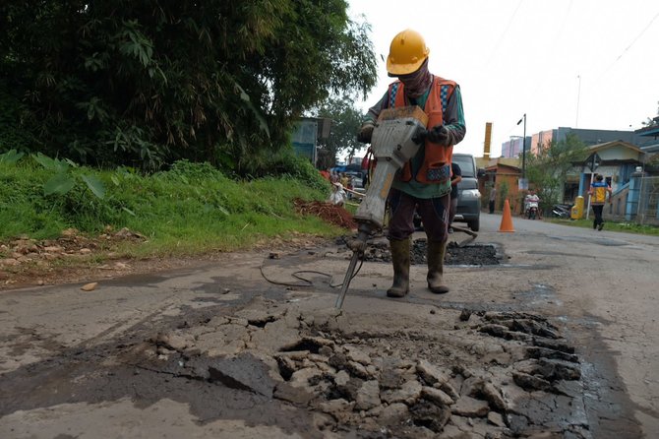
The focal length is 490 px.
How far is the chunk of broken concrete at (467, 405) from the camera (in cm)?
175.7
